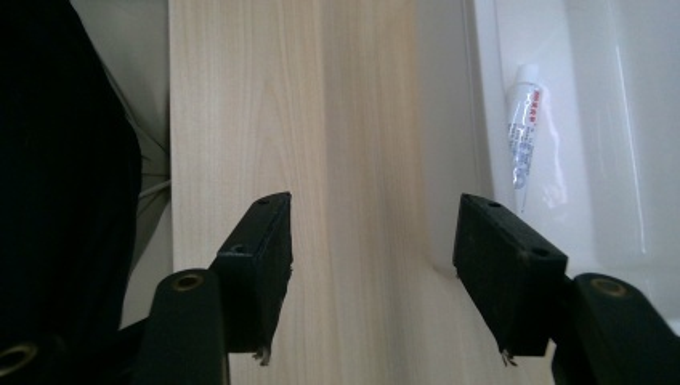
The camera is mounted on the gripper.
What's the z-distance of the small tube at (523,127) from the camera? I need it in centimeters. 25.2 cm
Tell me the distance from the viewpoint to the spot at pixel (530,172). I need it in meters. 0.249 m
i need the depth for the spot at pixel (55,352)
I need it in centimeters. 5.4 cm
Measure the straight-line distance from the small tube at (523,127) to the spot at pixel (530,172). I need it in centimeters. 3.3 cm
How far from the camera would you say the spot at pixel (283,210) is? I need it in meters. 0.092 m
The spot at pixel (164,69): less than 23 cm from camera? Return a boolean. False
